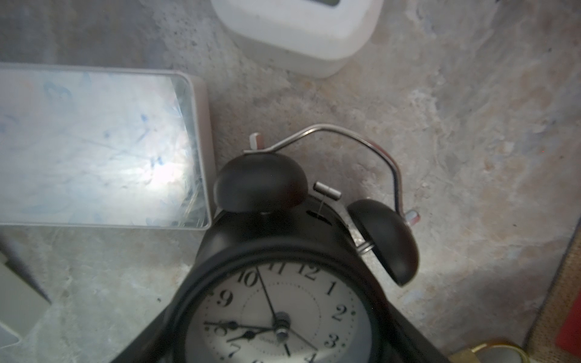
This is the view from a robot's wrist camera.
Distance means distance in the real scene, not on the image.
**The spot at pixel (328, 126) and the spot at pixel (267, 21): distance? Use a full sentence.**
Measured point to point, the spot at pixel (328, 126) and the spot at pixel (267, 21) are 5.0 cm apart.

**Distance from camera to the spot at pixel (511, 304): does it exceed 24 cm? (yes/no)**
No.

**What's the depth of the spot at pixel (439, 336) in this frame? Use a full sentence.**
Along the camera's viewing axis, the spot at pixel (439, 336) is 13.2 cm out.

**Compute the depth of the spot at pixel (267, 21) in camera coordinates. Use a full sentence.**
The z-distance from the camera to the spot at pixel (267, 21) is 6.3 cm.

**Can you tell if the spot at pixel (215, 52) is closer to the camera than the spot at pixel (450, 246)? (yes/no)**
Yes.

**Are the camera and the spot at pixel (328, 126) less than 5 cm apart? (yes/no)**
No.

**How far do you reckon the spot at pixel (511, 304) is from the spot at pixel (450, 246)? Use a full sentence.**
The distance from the spot at pixel (511, 304) to the spot at pixel (450, 246) is 6.1 cm.

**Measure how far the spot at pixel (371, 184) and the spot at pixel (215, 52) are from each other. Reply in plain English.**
Straight-line distance, the spot at pixel (371, 184) to the spot at pixel (215, 52): 9.5 cm.

